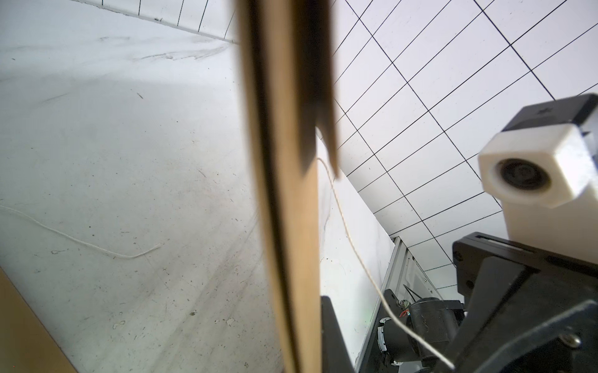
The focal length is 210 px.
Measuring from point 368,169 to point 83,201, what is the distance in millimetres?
580

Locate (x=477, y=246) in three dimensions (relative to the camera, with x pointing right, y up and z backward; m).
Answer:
(0.117, -0.038, -0.146)

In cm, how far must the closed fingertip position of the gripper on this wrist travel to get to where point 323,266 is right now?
31.2

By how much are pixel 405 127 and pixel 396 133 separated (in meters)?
0.027

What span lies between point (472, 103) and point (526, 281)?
0.469 metres

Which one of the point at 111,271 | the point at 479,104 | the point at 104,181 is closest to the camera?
the point at 111,271

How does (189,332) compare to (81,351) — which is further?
(189,332)

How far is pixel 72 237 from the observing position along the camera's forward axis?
0.200 m

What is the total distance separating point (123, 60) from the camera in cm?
32.9

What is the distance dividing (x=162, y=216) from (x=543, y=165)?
1.097 feet

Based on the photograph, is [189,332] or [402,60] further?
[402,60]

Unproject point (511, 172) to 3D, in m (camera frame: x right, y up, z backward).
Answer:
(0.109, 0.008, -0.113)

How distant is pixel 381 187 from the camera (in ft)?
2.031

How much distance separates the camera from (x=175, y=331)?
0.214m

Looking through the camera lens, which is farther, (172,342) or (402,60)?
(402,60)

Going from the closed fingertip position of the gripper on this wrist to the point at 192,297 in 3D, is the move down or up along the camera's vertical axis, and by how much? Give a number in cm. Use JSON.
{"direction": "down", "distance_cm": 6.7}

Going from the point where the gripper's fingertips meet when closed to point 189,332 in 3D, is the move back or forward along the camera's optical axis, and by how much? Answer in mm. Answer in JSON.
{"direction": "forward", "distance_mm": 126}

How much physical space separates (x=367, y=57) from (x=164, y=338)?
2.059 ft

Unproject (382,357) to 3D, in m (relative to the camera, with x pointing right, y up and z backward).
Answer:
(0.125, -0.278, -0.364)

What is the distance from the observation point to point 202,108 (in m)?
0.387

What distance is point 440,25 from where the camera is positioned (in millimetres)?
442

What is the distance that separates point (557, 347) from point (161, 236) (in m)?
0.327

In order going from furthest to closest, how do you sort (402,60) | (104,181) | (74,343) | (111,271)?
1. (402,60)
2. (104,181)
3. (111,271)
4. (74,343)

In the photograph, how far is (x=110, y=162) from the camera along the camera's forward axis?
25.0 centimetres

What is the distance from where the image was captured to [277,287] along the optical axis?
0.076 metres

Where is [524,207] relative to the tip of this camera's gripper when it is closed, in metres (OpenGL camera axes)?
(0.119, 0.040, -0.021)

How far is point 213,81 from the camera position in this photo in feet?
1.456
